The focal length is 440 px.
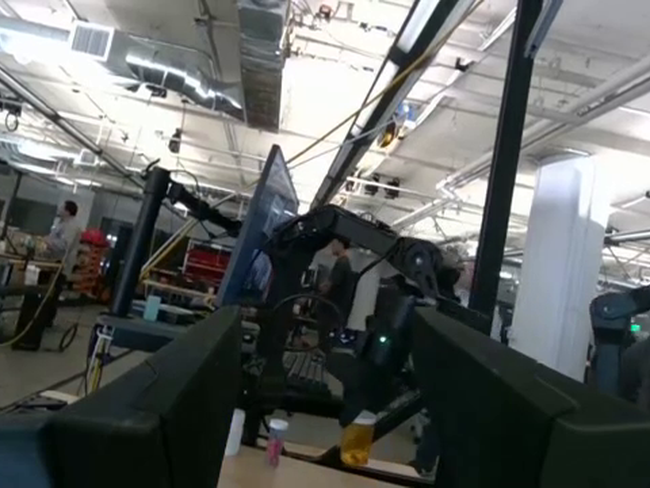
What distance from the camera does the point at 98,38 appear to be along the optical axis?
9.239 ft

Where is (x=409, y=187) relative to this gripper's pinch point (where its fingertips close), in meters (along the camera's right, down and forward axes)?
(0.837, -0.584, 4.395)

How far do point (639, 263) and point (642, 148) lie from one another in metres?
1.624

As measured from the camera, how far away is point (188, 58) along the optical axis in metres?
2.952

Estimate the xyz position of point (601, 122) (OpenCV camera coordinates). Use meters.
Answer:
(1.825, -0.802, 3.052)

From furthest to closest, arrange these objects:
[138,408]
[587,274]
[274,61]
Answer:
[587,274] > [274,61] > [138,408]

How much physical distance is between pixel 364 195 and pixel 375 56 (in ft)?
6.423

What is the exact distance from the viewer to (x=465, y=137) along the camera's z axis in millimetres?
3567

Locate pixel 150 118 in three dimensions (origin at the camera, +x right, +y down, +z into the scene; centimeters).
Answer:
(-177.4, -127.4, 432.6)

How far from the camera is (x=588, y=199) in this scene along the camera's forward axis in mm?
2990

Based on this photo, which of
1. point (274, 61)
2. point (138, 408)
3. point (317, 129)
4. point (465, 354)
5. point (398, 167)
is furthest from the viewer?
point (398, 167)

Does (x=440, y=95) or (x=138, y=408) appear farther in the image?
(x=440, y=95)

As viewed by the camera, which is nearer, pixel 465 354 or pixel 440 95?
pixel 465 354

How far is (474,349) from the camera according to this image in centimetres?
8.1

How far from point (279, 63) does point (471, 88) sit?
4.232ft

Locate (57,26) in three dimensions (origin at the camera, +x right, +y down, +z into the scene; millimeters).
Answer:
(-1830, -1489, 2841)

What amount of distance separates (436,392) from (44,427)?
0.074 m

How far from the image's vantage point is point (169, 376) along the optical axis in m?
0.067

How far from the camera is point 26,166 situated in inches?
169.49

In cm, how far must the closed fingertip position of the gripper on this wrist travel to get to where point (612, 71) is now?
311.3

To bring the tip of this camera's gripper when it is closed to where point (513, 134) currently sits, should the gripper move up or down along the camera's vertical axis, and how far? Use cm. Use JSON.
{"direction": "up", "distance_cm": 19.6}

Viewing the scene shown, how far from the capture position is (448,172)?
163.96 inches

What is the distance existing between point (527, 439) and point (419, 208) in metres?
4.714

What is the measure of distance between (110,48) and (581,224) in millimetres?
3308

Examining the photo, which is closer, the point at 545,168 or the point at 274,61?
the point at 274,61

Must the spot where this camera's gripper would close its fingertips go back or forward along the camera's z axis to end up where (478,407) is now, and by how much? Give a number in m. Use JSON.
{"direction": "back", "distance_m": 0.035}

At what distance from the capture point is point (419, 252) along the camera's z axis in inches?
22.57
